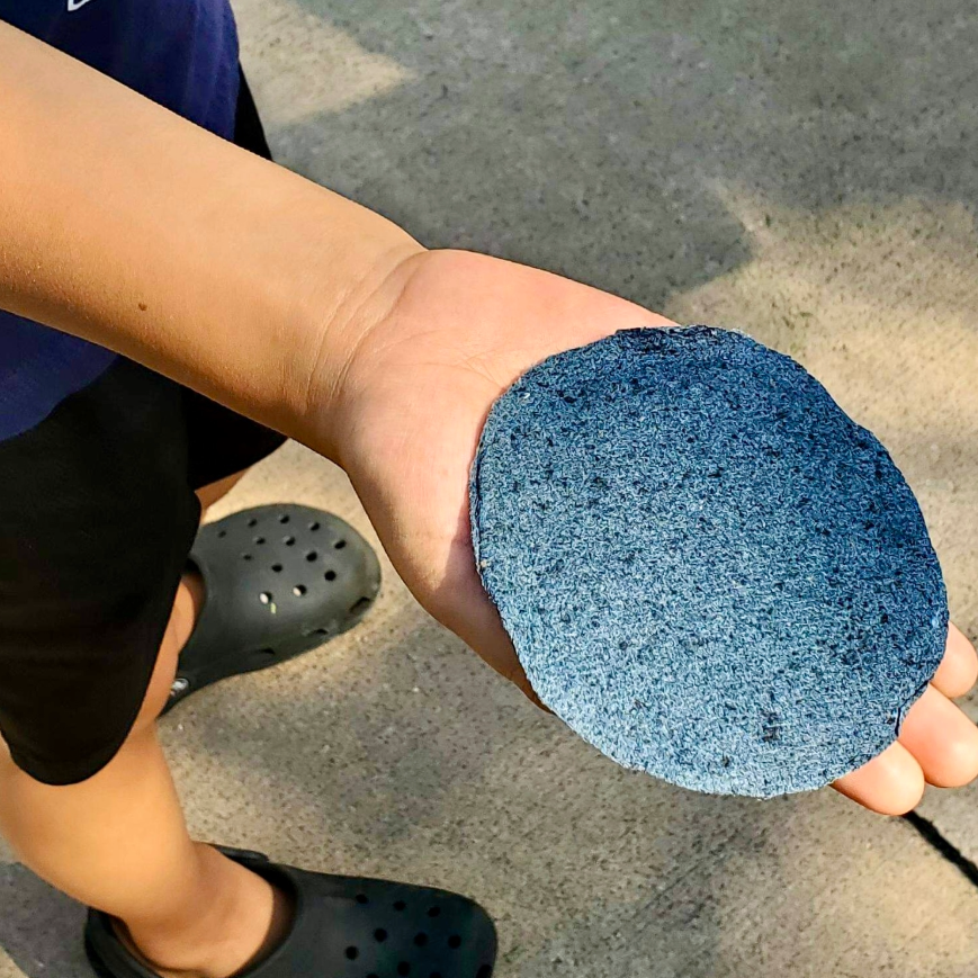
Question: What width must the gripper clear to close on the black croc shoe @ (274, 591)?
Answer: approx. 80mm

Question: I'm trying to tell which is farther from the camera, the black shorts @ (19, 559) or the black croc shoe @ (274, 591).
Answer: the black croc shoe

